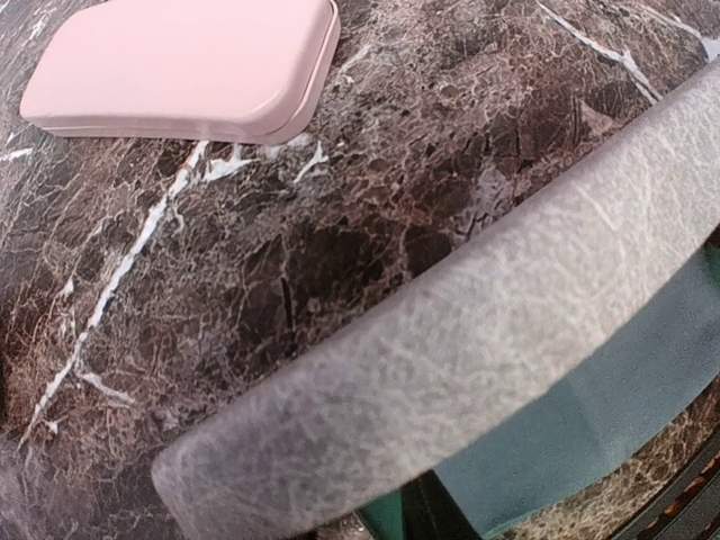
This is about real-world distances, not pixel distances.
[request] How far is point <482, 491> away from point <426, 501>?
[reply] approximately 1.7 inches
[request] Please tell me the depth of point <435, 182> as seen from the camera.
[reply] approximately 4.9 inches
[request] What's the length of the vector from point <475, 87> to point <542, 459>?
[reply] approximately 5.1 inches
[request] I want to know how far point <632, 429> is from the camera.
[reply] approximately 3.6 inches
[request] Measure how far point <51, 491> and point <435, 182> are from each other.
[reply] approximately 9.4 inches
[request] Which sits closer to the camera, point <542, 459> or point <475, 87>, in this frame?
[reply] point <542, 459>
